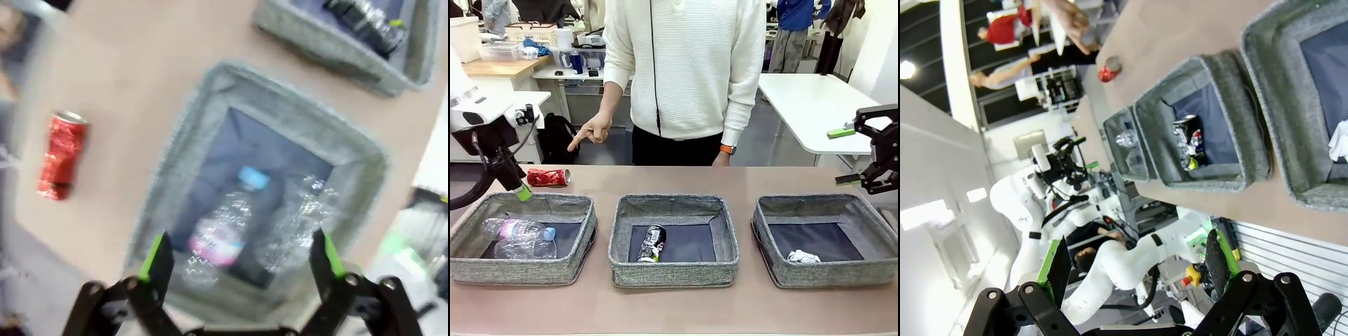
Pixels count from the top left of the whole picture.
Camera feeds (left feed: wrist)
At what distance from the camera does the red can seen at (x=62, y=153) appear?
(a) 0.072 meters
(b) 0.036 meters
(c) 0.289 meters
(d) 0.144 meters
(c)
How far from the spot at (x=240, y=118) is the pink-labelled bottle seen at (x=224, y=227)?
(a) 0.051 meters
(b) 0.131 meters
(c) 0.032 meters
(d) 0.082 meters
(b)
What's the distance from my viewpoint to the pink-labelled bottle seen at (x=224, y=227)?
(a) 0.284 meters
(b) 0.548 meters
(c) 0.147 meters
(a)
